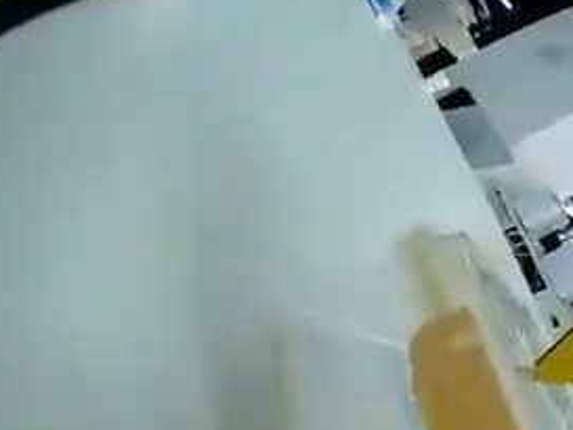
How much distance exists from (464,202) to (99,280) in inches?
33.47

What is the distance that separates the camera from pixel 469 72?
3.319 m

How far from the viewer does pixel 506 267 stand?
90.4 centimetres

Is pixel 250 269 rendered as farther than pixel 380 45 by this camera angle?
No

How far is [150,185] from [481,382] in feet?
0.505

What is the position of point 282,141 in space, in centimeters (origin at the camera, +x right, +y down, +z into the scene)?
(-0.5, -5.2, 31.7)

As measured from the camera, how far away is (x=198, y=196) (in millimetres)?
211

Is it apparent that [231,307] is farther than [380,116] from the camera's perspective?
No

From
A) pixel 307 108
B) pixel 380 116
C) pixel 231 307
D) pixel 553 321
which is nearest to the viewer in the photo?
pixel 231 307

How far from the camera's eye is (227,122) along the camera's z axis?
270 millimetres

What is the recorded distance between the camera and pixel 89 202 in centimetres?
15.7

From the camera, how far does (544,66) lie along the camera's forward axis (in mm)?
2854

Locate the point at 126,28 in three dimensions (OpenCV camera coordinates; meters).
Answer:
(-0.101, -0.108, 0.230)

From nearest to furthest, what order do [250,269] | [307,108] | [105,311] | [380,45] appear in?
1. [105,311]
2. [250,269]
3. [307,108]
4. [380,45]

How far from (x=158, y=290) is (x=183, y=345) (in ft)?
0.073

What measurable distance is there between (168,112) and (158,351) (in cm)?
12.8

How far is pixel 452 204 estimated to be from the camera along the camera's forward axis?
29.00 inches

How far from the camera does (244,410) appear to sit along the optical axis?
0.514 feet

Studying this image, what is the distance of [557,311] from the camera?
2155 millimetres

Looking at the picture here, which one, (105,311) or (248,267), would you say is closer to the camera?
(105,311)

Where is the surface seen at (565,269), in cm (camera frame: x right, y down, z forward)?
(163.5, 29.0, 222.3)

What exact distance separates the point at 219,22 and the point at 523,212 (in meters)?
2.785

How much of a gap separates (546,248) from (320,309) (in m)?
2.849
